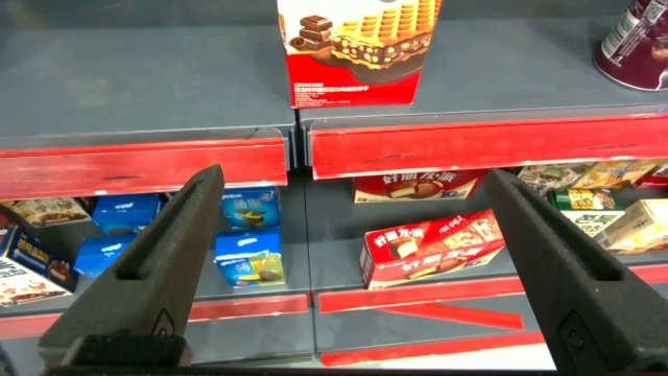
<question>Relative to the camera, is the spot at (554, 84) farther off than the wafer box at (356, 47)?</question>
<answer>yes</answer>
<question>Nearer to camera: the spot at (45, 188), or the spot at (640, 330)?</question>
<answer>spot at (640, 330)</answer>
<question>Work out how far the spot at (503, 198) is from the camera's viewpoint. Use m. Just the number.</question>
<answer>0.114</answer>
